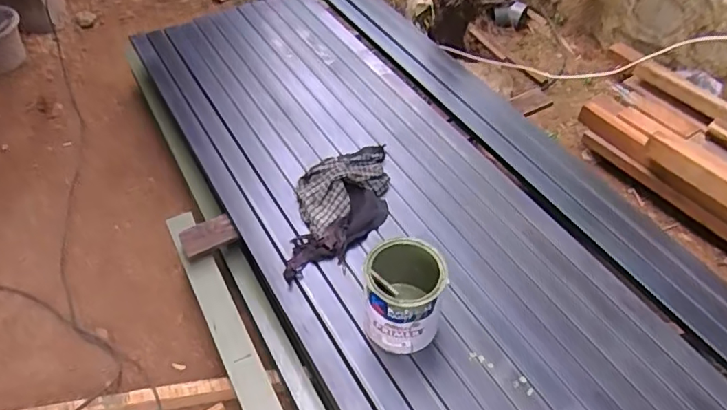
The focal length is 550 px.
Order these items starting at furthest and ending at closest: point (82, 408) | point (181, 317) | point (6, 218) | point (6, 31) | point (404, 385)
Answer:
point (6, 31) → point (6, 218) → point (181, 317) → point (82, 408) → point (404, 385)

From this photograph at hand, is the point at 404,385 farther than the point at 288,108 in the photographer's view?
No

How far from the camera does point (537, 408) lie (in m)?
1.107

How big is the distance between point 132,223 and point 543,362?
50.35 inches

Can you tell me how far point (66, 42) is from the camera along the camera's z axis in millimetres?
2466

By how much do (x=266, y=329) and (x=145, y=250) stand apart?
0.573m

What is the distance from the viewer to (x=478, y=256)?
1354 mm

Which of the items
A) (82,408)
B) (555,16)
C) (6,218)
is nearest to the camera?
(82,408)

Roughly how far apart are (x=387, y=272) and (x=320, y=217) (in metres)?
0.289

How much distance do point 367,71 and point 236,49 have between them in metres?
0.454

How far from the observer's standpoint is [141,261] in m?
1.667

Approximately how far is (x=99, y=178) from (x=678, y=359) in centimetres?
182.7

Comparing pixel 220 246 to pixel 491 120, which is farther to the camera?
pixel 491 120

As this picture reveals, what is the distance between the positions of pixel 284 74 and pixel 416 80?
674mm

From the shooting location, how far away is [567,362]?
1.193 metres

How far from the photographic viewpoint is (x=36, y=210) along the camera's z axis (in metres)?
1.840

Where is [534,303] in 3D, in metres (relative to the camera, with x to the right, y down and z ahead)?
(0.406, 0.232, 1.297)

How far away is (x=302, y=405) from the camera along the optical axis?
1.221 metres

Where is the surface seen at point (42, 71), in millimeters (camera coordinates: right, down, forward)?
(-1352, -563, 2305)

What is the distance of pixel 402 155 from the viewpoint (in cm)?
158.5

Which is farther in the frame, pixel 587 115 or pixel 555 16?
pixel 555 16

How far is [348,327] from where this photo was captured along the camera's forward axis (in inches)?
47.56

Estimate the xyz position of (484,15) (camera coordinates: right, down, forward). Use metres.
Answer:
(0.589, -0.924, 2.672)
